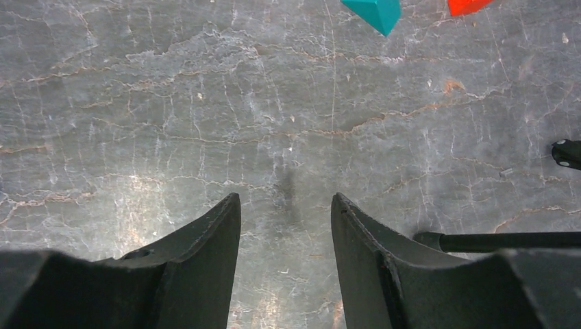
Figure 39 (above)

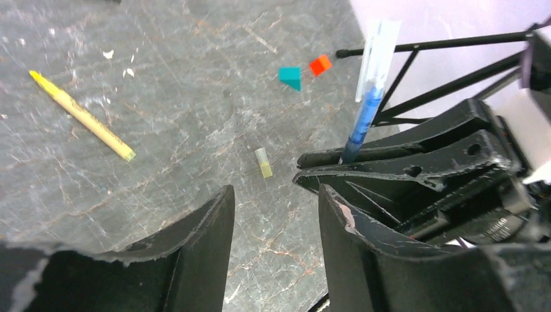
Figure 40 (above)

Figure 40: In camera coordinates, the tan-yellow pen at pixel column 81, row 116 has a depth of 24.6 centimetres.
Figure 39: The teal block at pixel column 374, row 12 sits 23.1 centimetres from the camera.
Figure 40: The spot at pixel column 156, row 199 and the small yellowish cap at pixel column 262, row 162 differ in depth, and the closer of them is the spot at pixel column 156, row 199.
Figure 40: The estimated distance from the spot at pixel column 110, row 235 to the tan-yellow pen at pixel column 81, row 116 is 10.8 centimetres.
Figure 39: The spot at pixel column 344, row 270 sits 11.4 centimetres from the camera.
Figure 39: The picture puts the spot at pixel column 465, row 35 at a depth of 25.6 centimetres.
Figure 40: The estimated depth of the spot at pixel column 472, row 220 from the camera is 16.1 centimetres.
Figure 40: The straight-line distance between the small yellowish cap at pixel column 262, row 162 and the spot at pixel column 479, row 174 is 25.2 centimetres.
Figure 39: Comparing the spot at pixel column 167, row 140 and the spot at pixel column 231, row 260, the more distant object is the spot at pixel column 167, row 140.
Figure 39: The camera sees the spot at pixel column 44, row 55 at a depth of 20.9 centimetres.
